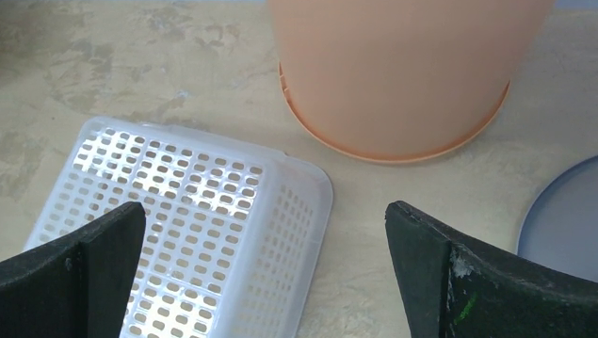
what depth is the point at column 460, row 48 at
About 0.259 meters

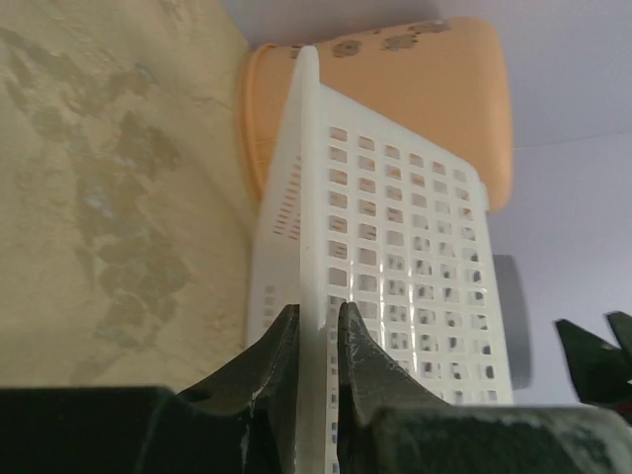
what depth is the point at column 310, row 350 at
About 0.128 meters

